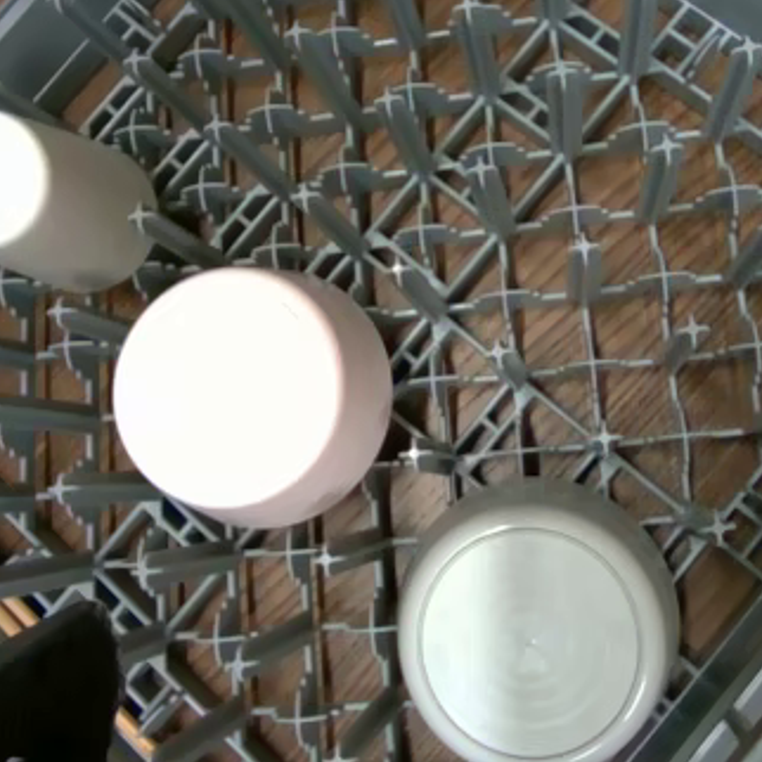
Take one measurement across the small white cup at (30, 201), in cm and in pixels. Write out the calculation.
True span ≈ 6.1 cm
Endpoints: (4, 267), (59, 130)
Span in the image = √((59 − 4)² + (267 − 130)²) = 148 px
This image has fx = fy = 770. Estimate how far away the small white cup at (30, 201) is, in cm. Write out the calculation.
Depth = focal length × true span / span in the image = 770 × 6.1 / 148 = 31.7 cm
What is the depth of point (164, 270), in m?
0.39
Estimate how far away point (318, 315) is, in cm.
31.0
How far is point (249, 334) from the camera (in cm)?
31.0
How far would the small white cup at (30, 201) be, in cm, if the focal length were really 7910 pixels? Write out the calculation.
Depth = focal length × true span / span in the image = 7910 × 6.1 / 148 = 326.0 cm
